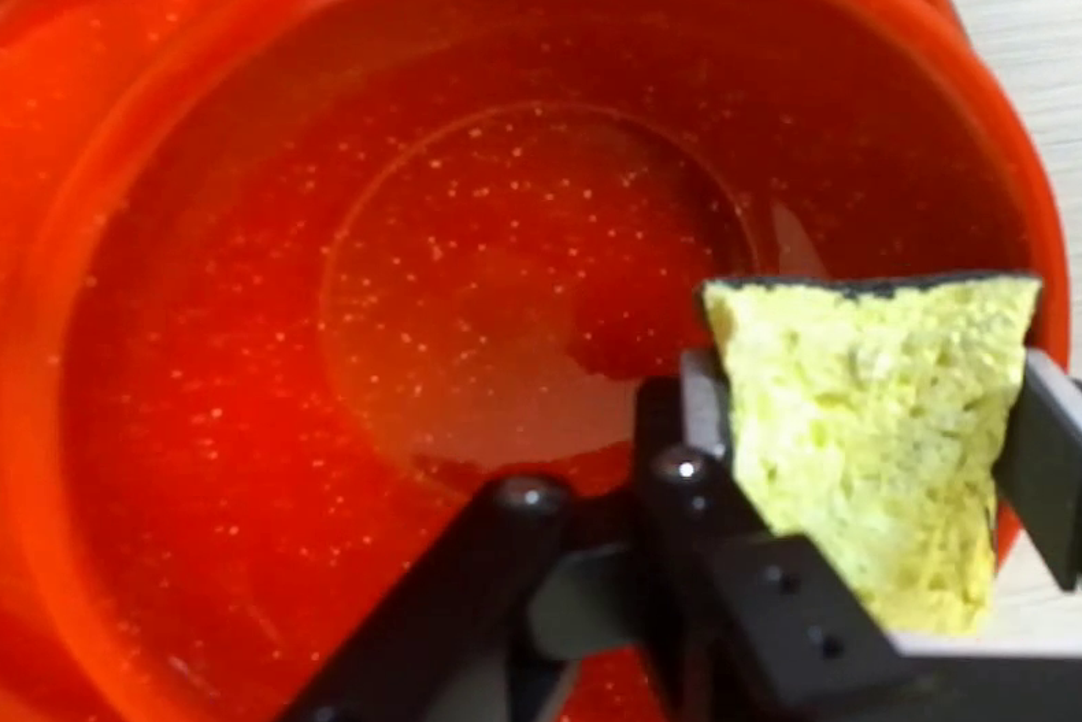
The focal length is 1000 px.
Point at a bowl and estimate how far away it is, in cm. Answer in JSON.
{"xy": [581, 95], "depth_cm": 18.2}
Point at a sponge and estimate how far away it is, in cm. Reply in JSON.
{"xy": [873, 369], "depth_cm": 15.2}
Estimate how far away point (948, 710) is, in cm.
8.0
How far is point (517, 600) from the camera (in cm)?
10.2
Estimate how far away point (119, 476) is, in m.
0.169
